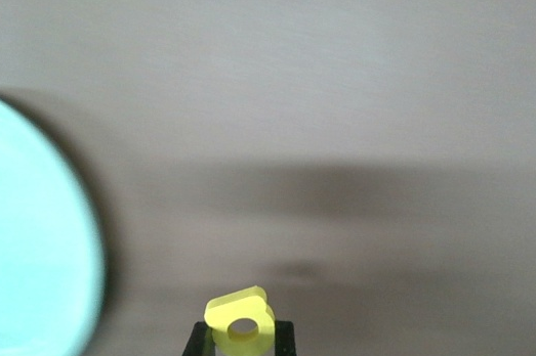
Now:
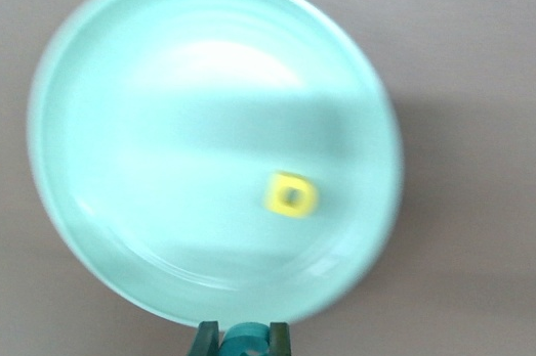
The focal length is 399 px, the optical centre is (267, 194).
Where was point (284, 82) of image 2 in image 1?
[5, 166]
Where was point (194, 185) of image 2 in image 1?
out of view
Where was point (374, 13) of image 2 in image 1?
[75, 107]
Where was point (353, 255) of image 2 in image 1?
[70, 324]
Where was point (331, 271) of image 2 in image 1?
[57, 340]
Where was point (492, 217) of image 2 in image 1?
[207, 286]
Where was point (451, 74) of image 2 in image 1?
[145, 157]
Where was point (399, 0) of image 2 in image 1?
[92, 96]
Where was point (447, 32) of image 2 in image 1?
[135, 122]
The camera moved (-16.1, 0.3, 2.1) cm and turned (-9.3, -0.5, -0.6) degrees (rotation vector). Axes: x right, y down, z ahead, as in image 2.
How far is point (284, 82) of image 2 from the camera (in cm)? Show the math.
In image 1: (5, 166)
Lens distortion: small
With the camera's turn undone = (5, 166) rotated by (9.3, 0.5, 0.6) degrees = (4, 97)
Shift in x = 4 − 284 = -280 px
Pixels from centre = 4 − 267 = -263 px
Depth = (focal length × move right − pixels from centre × move ahead) ÷ shift = (399 × (-16.1) − (-263) × 2.1) ÷ (-280) = (-6423.9 − (-552.3)) ÷ (-280) = -5871.6 ÷ (-280) = 21.0 cm
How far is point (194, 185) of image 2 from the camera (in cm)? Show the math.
In image 1: out of view, so can't triangulate
Estimated depth ≈ 23.3 cm
